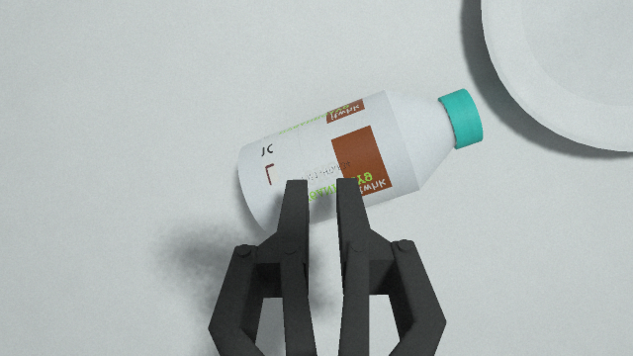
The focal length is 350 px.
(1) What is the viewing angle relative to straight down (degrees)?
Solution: 16 deg
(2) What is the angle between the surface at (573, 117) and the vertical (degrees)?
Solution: 63 deg
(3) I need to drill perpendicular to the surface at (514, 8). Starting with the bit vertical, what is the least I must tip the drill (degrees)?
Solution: 23 deg
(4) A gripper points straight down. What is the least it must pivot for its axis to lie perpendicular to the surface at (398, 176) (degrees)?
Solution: 26 deg
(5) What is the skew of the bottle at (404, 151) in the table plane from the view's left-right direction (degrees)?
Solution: 22 deg
